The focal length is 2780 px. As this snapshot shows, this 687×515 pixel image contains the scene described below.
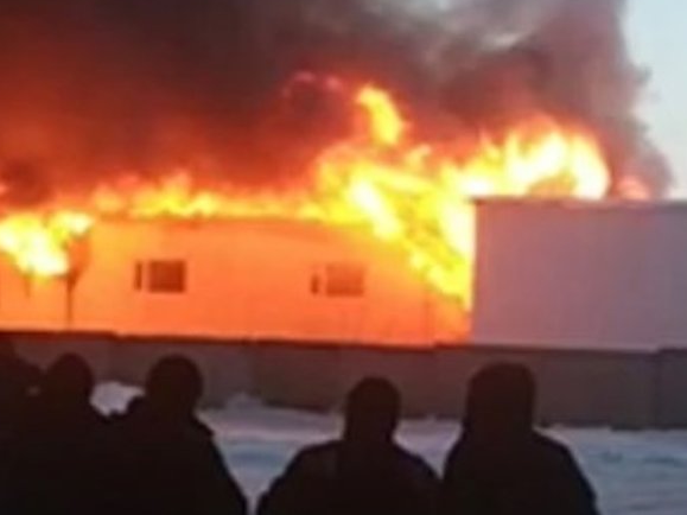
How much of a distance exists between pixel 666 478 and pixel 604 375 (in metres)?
13.7

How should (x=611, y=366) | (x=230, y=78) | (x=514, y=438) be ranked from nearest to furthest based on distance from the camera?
(x=514, y=438)
(x=611, y=366)
(x=230, y=78)

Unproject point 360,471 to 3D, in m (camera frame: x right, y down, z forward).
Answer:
(0.06, 0.71, 9.24)

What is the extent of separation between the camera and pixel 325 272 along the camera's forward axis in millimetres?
59401

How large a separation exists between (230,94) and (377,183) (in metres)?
3.57

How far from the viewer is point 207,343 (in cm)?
5204

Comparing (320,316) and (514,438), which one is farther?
(320,316)

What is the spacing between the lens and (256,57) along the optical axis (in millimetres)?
58051

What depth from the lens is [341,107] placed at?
2266 inches

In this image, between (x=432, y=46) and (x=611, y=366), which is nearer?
(x=611, y=366)

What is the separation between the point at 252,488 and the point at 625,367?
2002 centimetres

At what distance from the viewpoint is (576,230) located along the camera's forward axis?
170 ft

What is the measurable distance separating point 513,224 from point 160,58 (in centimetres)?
975

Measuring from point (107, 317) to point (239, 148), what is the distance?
5634 millimetres

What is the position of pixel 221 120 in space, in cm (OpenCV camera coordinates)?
(-253, -284, 5753)

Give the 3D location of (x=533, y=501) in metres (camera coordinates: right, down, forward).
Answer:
(0.68, 0.87, 9.90)

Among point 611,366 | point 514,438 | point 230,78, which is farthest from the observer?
point 230,78

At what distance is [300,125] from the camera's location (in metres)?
57.6

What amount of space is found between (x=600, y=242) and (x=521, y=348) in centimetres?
298

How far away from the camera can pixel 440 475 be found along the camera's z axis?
10217mm

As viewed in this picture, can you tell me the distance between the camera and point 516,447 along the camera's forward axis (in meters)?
9.94

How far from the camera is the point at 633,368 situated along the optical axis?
157 ft
